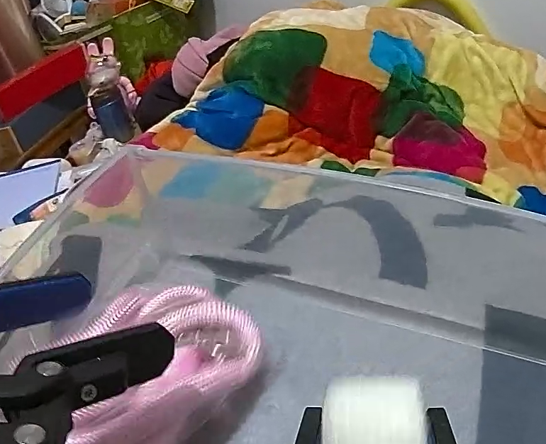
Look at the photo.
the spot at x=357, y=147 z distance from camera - 639mm.
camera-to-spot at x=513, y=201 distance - 502mm.
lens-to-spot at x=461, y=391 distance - 169mm.
